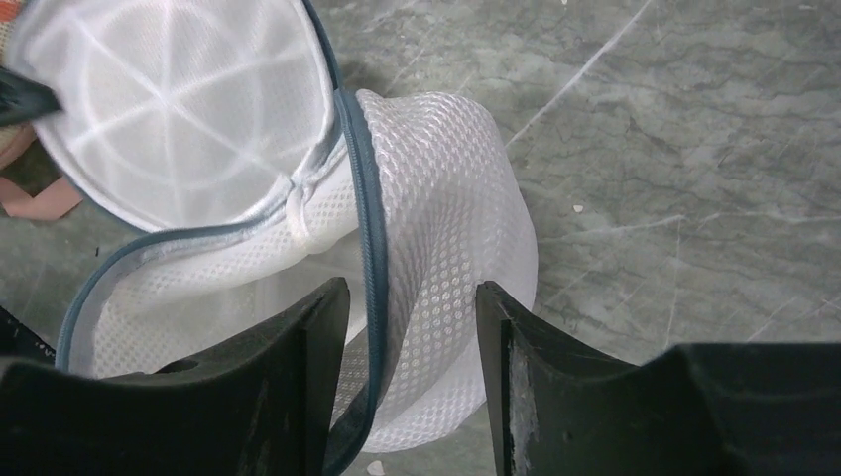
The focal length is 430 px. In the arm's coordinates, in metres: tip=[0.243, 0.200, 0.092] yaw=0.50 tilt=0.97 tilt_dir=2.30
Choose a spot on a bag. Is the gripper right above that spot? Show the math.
Bag: pixel (246, 190)
Spot straight below the gripper: (411, 290)
Error right in the picture: about -0.105 m
Error up in the picture: about 0.046 m
Picture right, in the arm's axes = (cos(yaw), sin(yaw)) = (cos(0.50), sin(0.50)) = (0.878, 0.479)
Picture up, in the arm's axes = (-sin(yaw), cos(yaw)) = (-0.479, 0.878)
Move = error right * picture right + error up * picture up = -0.105 * (0.878, 0.479) + 0.046 * (-0.479, 0.878) = (-0.114, -0.010) m
Goal = tip + move = (0.243, 0.200) + (-0.114, -0.010) = (0.129, 0.190) m
Distance to move = sqrt((-0.114)^2 + (-0.010)^2) = 0.114 m
Lined up (within 0.02 m)? 0.114 >= 0.02, so no
